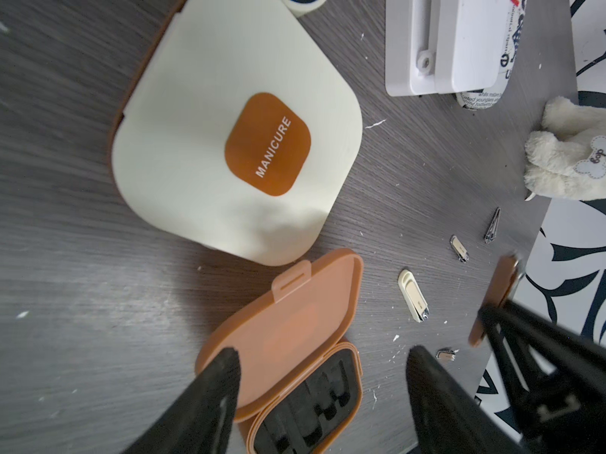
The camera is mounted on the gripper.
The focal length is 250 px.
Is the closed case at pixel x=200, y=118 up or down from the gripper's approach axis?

Move up.

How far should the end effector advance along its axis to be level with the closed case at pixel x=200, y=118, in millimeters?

Approximately 46 millimeters.

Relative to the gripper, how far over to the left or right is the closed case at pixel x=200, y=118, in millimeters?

47 millimeters to the left, approximately.

